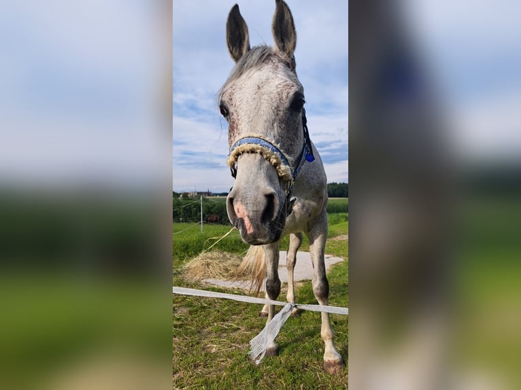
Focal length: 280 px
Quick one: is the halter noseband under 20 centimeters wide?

Nope

